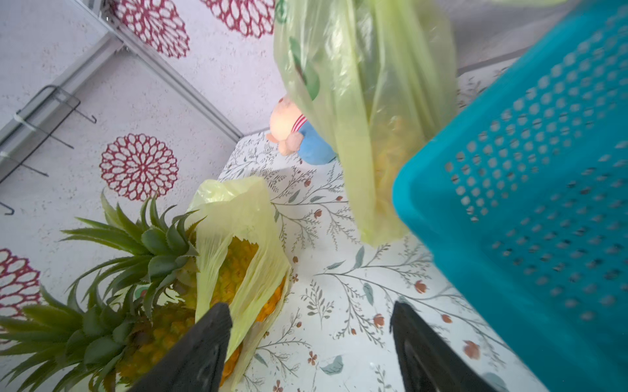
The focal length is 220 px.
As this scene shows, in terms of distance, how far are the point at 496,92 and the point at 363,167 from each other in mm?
106

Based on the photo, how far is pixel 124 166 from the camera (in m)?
0.569

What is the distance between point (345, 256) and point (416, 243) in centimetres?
8.8

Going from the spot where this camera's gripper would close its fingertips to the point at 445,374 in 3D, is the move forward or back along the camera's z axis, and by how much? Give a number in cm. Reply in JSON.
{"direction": "back", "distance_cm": 3.4}

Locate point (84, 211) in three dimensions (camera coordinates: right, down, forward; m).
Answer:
(-0.534, 0.042, 0.516)

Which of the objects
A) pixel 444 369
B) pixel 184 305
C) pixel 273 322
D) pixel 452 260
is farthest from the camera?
pixel 273 322

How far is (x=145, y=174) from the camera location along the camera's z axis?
1.971 ft

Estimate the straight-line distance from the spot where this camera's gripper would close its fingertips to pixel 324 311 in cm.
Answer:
19.3

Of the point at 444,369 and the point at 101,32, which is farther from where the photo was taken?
the point at 101,32

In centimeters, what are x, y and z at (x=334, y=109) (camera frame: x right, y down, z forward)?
(1.9, -6.3, 18.0)

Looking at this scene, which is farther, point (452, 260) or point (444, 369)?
point (452, 260)

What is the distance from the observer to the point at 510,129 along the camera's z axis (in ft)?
0.561

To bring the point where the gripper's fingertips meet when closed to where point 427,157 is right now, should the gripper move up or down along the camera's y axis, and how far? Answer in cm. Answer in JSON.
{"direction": "up", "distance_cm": 7.5}

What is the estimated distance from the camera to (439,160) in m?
0.165

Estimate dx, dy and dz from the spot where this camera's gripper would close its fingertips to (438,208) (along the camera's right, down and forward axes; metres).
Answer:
(0.100, -0.038, 0.078)

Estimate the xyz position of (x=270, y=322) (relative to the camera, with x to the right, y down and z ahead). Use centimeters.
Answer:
(-5.7, 17.0, 30.6)

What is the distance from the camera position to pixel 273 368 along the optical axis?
27.1cm

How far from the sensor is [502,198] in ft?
0.650

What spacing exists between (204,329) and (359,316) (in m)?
0.204

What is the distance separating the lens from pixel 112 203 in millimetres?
552

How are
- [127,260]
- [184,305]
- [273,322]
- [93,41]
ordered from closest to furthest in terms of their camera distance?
[127,260] → [184,305] → [273,322] → [93,41]

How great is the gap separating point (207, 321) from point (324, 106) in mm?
164

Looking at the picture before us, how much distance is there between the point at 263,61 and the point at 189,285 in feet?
1.473

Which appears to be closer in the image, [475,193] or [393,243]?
[475,193]

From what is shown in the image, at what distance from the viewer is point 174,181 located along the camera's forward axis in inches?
25.76

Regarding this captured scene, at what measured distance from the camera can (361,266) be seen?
268 mm

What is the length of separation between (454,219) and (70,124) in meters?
0.751
